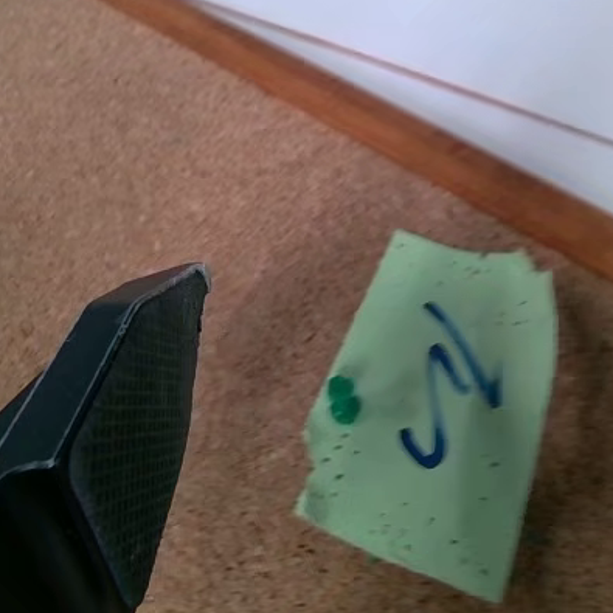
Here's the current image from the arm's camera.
the green note size along longest axis: 8.0 centimetres
depth reading for the green note: 14.3 centimetres
object width the green note: 5.1 centimetres
